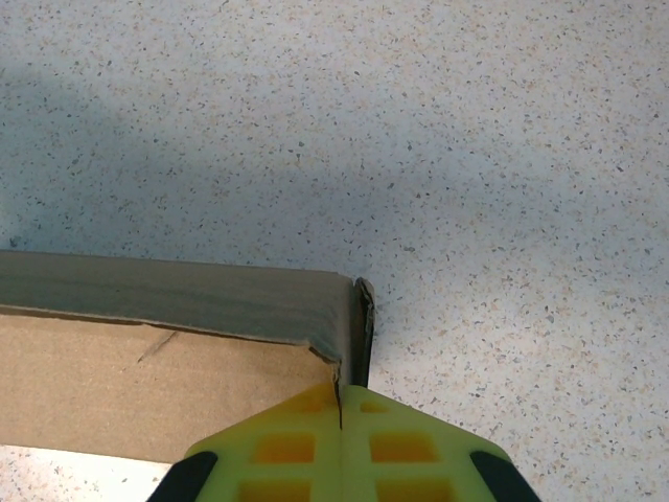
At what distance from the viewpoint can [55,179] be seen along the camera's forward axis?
0.992ft

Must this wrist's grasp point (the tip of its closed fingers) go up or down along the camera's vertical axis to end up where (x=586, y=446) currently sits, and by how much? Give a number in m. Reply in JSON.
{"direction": "down", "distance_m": 0.083}

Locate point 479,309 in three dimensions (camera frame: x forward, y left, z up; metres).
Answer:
(0.269, -0.094, -0.035)

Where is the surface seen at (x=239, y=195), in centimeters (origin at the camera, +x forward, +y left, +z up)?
(29.2, 6.9, 4.3)

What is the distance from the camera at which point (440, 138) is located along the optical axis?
0.293m

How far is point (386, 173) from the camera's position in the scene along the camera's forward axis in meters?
0.290

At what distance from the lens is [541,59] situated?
0.300 m

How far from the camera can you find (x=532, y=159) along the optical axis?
28.6 cm

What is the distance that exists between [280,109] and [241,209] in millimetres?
81

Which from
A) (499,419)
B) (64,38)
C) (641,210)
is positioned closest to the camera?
(499,419)

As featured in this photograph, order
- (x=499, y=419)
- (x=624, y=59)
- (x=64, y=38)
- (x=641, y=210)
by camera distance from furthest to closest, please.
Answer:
(x=64, y=38)
(x=624, y=59)
(x=641, y=210)
(x=499, y=419)

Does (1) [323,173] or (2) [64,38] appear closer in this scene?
(1) [323,173]

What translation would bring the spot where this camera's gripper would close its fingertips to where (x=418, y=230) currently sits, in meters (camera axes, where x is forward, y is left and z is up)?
(0.188, -0.055, 0.051)

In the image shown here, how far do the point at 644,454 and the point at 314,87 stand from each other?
1.068ft

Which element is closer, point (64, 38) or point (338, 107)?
point (338, 107)

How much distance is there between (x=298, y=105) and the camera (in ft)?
0.995

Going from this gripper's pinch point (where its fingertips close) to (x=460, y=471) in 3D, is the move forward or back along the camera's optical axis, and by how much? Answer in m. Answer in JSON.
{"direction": "back", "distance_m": 0.035}

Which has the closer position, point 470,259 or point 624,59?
point 470,259

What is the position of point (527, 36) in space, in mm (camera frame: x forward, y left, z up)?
(304, -144, 165)

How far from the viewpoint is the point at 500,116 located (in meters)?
0.293

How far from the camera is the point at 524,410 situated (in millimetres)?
255

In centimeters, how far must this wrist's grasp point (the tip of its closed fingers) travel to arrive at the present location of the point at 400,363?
18.0

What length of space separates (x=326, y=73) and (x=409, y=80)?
62 mm

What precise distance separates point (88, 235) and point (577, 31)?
391mm

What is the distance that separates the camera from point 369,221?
28.4cm

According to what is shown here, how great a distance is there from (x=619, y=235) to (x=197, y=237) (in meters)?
0.289
